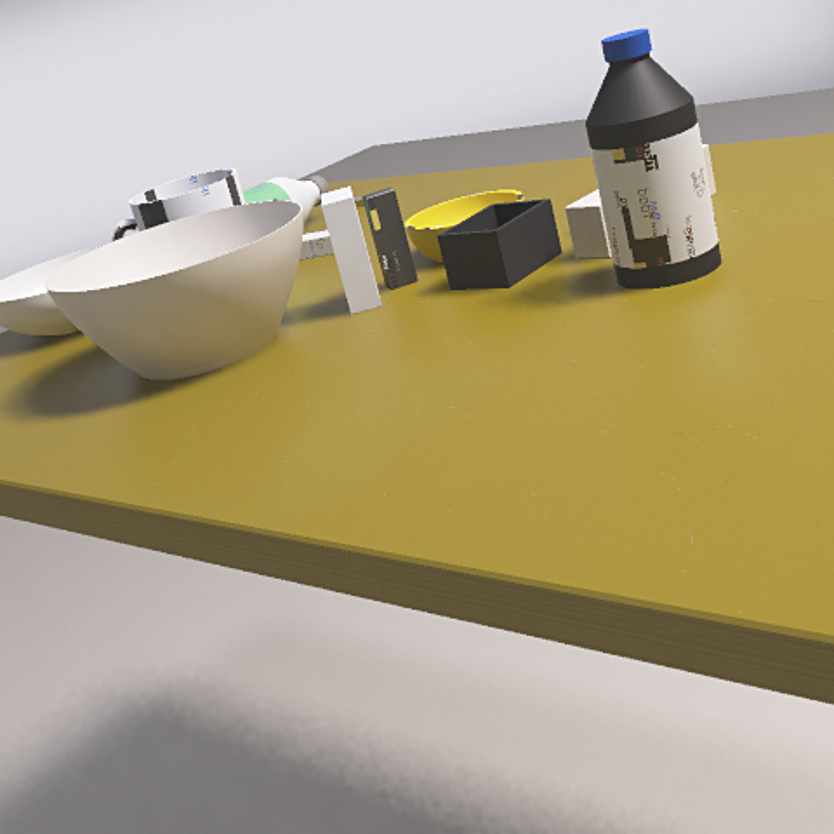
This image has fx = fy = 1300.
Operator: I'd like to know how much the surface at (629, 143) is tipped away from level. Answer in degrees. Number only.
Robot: 90
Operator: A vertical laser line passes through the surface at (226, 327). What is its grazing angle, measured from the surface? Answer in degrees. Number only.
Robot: 32
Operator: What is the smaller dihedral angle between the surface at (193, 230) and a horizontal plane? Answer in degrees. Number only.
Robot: 75
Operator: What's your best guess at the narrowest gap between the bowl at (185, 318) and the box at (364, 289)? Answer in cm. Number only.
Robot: 1.5
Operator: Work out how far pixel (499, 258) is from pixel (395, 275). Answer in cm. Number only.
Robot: 11.1
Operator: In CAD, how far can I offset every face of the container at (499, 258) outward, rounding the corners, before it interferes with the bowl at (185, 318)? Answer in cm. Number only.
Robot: 10.0
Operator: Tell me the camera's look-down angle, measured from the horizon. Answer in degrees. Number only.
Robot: 20
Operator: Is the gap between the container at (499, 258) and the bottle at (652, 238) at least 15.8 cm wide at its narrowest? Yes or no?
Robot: no
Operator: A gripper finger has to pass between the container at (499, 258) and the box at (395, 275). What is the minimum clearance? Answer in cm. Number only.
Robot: 4.8
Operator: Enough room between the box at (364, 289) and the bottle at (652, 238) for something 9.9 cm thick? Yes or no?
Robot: yes
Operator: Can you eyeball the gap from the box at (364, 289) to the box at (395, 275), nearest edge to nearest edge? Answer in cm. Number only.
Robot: 0.9
